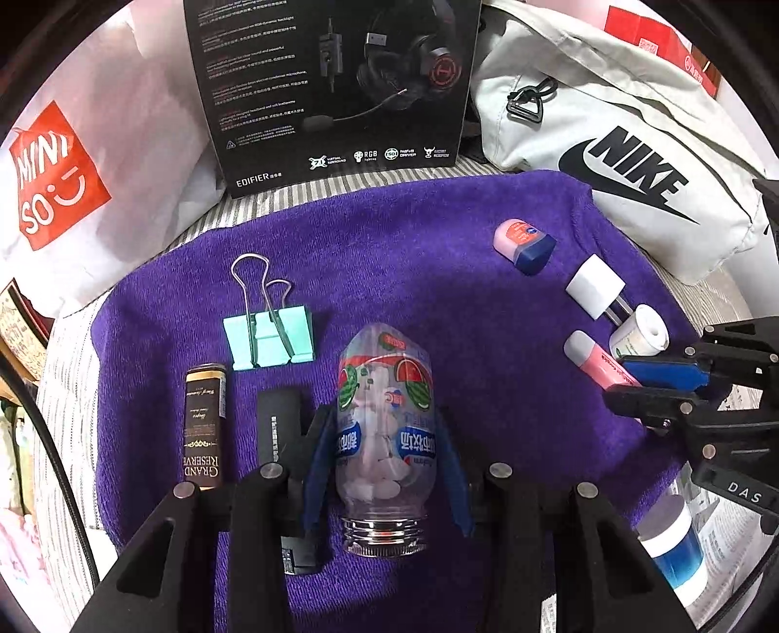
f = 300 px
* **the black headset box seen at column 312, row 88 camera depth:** 15.6 cm
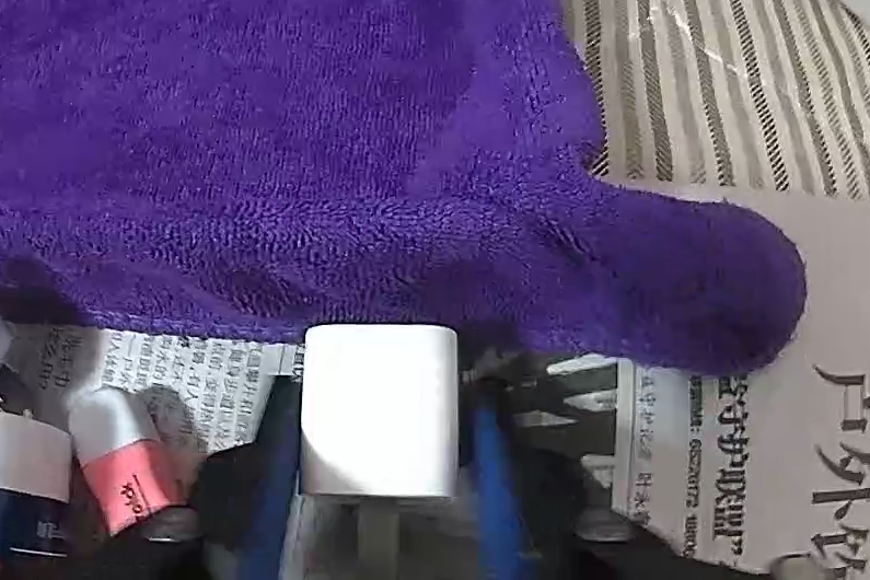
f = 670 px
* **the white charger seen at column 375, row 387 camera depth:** 10.2 cm
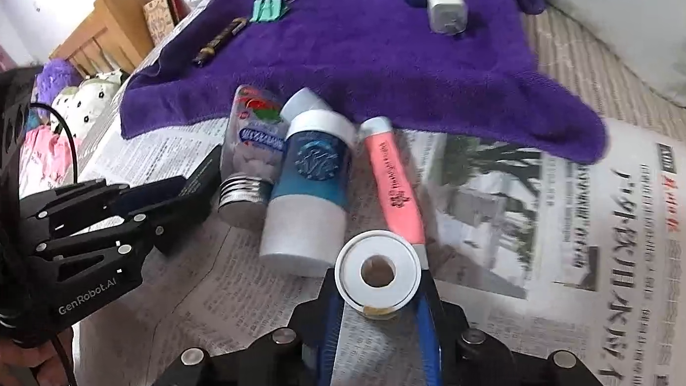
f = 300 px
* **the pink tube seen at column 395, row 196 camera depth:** 14.1 cm
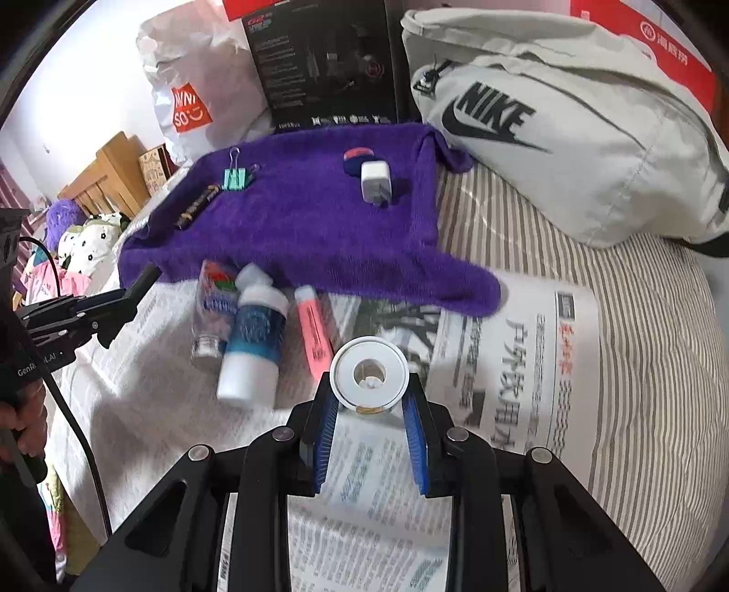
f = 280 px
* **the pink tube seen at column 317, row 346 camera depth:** 17.0 cm
